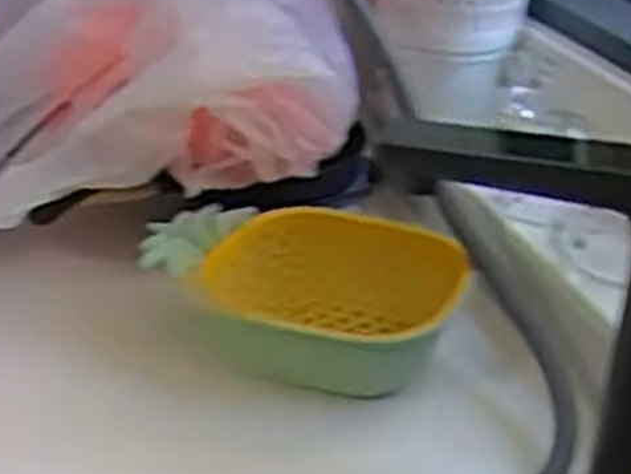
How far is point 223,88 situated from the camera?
826 mm

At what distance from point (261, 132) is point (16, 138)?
20.9cm

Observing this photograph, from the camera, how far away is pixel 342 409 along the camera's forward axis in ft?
2.711

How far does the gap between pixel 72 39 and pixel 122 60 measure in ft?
0.189

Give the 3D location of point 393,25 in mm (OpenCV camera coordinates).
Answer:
(77, -208, 1019)

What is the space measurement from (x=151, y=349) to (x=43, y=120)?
0.703 ft

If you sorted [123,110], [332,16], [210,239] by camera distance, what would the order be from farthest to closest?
1. [332,16]
2. [210,239]
3. [123,110]

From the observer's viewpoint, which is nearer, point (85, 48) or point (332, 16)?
point (85, 48)

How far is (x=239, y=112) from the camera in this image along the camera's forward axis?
0.844 m

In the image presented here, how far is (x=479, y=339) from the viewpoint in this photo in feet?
2.653

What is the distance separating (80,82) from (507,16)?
1.384ft

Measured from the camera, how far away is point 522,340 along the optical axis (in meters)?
0.801

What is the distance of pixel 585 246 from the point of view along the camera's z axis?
83.2 cm

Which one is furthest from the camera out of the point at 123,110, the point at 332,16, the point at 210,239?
the point at 332,16

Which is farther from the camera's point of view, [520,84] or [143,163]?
[520,84]

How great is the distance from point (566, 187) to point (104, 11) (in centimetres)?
44.6

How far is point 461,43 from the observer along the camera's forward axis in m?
1.007

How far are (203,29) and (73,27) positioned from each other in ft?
0.352

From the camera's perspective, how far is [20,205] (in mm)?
857

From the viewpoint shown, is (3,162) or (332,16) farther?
(332,16)

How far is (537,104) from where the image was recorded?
0.989 m

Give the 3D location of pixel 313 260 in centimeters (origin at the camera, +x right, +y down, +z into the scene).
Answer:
(-0.2, 2.2, 92.1)

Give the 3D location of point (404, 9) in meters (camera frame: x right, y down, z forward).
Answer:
(0.088, -0.222, 1.008)
